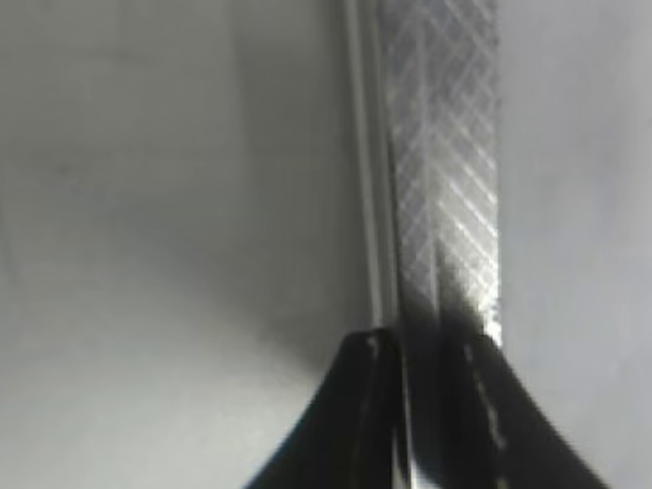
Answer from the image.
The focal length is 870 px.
How far back from the lens is the point at 36,192?
106 mm
The point at 551,163 — depth?
113 mm
Estimate depth: the point at 587,284.
121 mm
